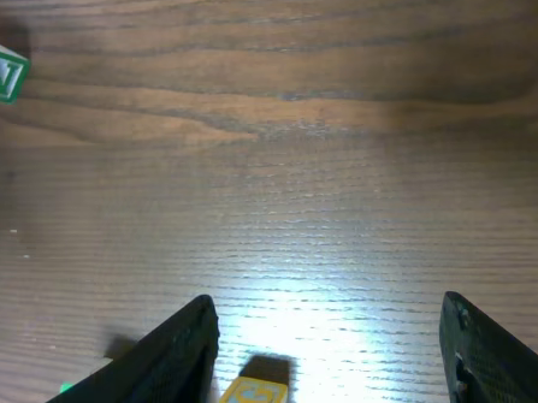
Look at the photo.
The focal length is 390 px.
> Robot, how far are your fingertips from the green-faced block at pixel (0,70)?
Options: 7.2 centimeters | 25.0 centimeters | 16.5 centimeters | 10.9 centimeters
25.0 centimeters
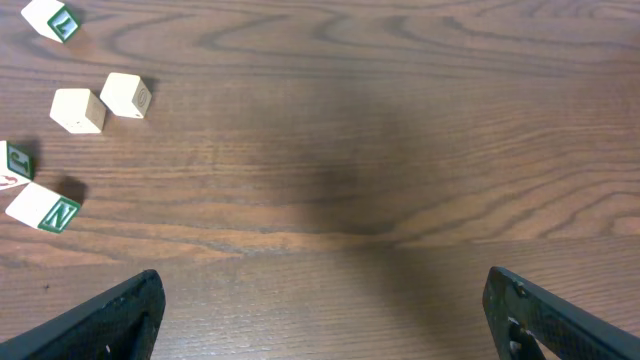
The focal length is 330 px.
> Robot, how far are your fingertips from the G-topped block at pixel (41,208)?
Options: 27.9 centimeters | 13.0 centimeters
27.9 centimeters
